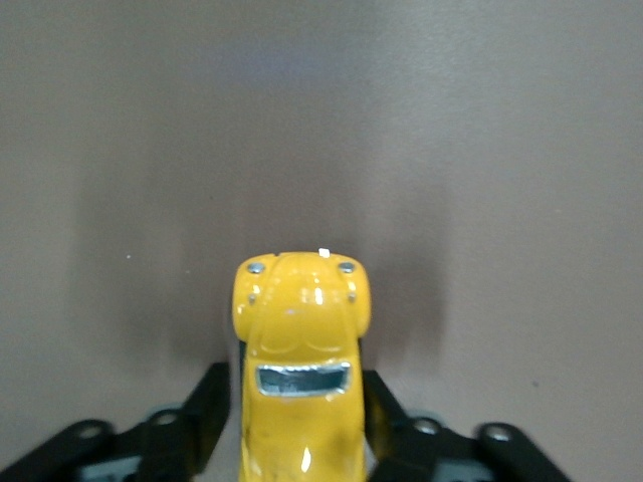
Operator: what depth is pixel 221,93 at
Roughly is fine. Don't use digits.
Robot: fifteen centimetres
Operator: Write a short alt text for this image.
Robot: Yellow toy car in a black gripper
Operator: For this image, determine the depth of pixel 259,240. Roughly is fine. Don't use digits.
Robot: fifteen centimetres
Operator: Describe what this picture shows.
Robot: A shiny yellow toy car is held between two black gripper fingers above a plain grey surface.
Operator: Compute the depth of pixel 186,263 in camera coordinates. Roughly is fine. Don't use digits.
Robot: fifteen centimetres
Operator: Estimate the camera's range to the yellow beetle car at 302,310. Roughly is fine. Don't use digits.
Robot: eleven centimetres
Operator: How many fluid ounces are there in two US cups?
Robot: Two US cups hold 16 US fluid ounces.
